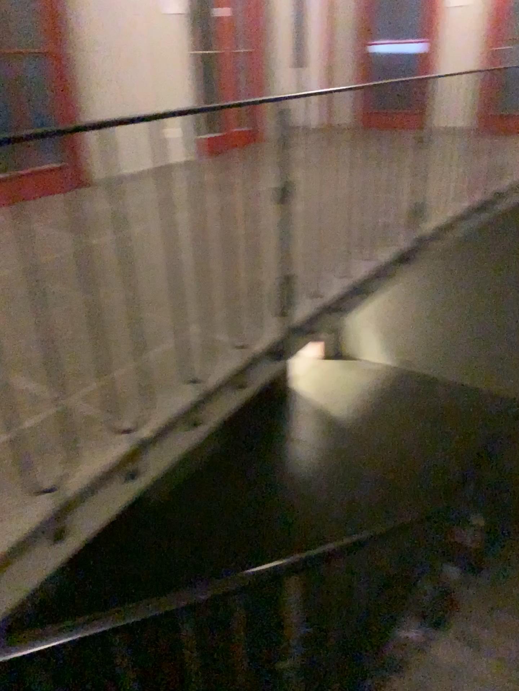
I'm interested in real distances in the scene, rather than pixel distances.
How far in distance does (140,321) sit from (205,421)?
86 centimetres

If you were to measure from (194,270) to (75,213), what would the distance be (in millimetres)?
1841

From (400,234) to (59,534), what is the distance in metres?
2.82

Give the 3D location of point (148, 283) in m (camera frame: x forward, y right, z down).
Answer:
(2.95, -0.56, -0.28)

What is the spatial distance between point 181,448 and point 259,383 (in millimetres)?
432

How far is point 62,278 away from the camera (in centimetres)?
310

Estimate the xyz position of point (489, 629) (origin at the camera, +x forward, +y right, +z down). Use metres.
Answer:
(3.19, 1.29, 1.62)

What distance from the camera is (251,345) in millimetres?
2330

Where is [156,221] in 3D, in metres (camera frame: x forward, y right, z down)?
(4.07, -0.72, -0.83)

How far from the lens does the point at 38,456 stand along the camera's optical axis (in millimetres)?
1655

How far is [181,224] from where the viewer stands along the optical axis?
13.1ft

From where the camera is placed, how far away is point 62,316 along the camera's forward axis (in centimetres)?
262

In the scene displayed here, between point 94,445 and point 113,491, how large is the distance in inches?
9.9

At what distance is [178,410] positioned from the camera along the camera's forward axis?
6.18 ft

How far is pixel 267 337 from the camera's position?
94.3 inches

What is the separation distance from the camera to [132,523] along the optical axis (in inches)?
66.5

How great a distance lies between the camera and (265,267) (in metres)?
3.14
